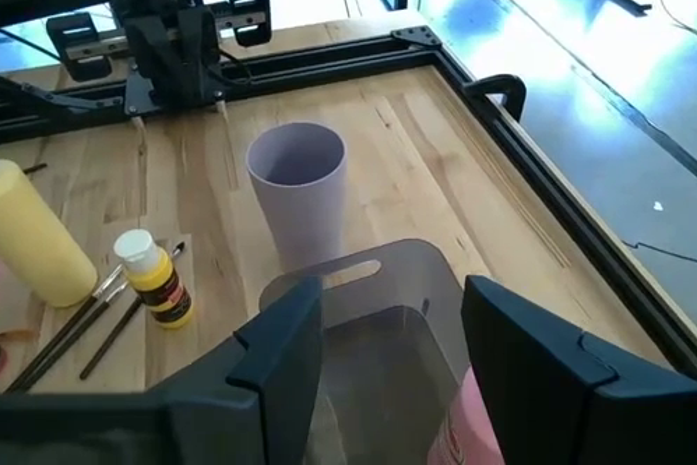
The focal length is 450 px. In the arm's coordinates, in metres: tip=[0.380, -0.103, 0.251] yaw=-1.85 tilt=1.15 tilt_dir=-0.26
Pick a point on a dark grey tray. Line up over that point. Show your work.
Dark grey tray: pixel (395, 358)
Spot straight below the gripper: below the picture
Gap right in the picture ~ 0.008 m
Gap up in the picture ~ 0.113 m
Picture right, in the arm's axes = (cos(yaw), sin(yaw)) = (cos(-1.85), sin(-1.85)) = (-0.276, -0.961)
Picture up, in the arm's axes = (-sin(yaw), cos(yaw)) = (0.961, -0.276)
Move = gap right * picture right + gap up * picture up = 0.008 * (-0.276, -0.961) + 0.113 * (0.961, -0.276) = (0.106, -0.039) m
Goal = tip + move = (0.380, -0.103) + (0.106, -0.039) = (0.486, -0.142) m
Length of the move = sqrt(0.106**2 + (-0.039)**2) = 0.113 m
Lined up before moving (within 0.02 m)? 0.113 >= 0.02, so no
